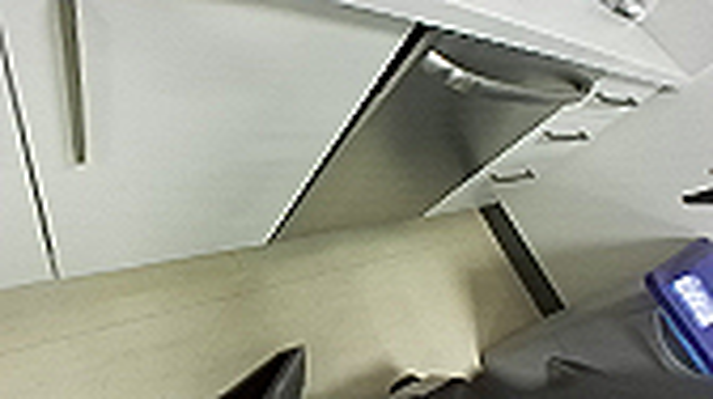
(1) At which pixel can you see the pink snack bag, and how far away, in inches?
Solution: Not visible.
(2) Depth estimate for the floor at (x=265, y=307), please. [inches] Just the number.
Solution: 43.2
